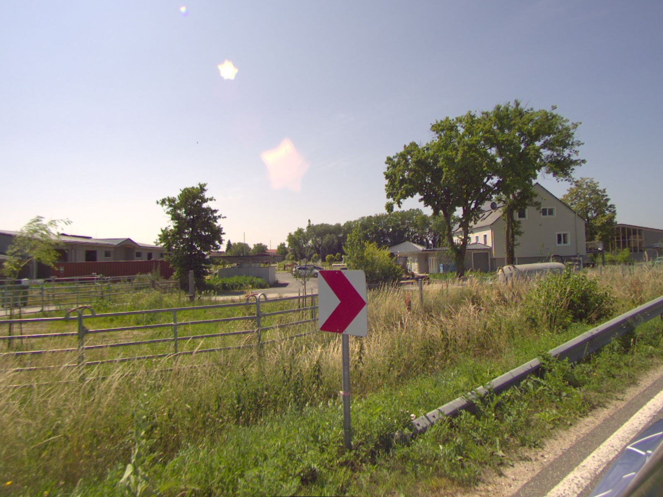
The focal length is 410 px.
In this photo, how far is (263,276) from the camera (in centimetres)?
3941

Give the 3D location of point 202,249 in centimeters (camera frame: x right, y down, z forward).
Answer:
(-1126, 10, 3527)

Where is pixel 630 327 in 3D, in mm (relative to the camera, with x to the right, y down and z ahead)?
(4875, 1239, 7017)

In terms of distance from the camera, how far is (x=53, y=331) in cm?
1547

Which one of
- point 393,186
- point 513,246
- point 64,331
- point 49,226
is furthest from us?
point 513,246

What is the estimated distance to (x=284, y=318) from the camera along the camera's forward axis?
1722cm

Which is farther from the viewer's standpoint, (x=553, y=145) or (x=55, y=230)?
(x=553, y=145)

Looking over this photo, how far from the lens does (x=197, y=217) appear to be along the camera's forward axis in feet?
112

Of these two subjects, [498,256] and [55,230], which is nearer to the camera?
[55,230]

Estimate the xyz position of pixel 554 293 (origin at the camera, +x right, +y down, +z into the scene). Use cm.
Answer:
(545, 105, 1042)

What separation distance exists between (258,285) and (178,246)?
7.56 meters

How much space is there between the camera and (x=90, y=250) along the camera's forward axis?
6263 centimetres

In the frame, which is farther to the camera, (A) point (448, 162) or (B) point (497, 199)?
(B) point (497, 199)

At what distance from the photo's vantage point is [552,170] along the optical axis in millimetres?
38456

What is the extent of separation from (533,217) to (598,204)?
3032 centimetres

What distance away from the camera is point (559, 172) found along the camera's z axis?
125 feet

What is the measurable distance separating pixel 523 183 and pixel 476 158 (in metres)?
5.50

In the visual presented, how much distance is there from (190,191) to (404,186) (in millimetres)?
19029

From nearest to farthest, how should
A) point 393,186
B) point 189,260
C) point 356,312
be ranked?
point 356,312 → point 189,260 → point 393,186

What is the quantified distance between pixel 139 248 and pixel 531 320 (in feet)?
241

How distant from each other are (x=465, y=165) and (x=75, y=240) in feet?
167

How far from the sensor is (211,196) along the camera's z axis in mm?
34922

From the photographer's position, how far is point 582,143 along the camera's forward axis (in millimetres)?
41307
